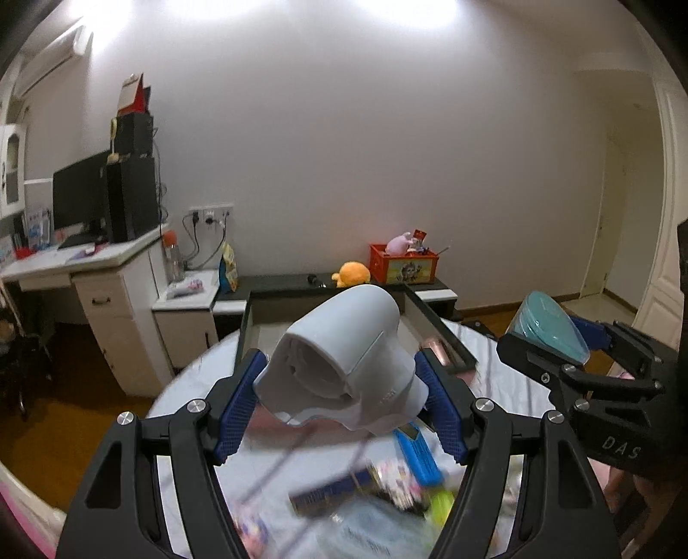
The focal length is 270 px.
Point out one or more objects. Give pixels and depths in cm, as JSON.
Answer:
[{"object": "teal case", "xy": [546, 329], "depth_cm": 10.6}, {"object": "white hair dryer", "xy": [344, 361], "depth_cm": 7.3}, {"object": "round table", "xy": [198, 379], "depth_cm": 29.8}]

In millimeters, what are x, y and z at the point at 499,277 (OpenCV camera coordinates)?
(1231, -42, 1739)

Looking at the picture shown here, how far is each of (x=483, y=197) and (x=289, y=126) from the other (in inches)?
48.98

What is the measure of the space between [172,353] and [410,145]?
1.61 meters

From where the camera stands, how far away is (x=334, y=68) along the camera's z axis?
1009mm

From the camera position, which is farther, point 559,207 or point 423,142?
point 559,207

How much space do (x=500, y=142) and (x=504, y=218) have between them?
532 millimetres

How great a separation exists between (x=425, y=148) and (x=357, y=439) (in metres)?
1.45

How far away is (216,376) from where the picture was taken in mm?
308

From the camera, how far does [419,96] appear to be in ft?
3.73

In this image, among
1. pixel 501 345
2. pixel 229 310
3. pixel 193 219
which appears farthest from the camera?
pixel 193 219

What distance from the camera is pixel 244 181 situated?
1.17 meters

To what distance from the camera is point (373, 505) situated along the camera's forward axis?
5.85 inches

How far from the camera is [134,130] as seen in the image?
28.69 inches

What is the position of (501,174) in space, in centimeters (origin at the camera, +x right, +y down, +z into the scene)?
(109.0, -72.3, 141.0)

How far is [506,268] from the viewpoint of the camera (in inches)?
67.64

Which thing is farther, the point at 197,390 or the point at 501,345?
the point at 197,390

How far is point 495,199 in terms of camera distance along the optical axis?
1.48 metres
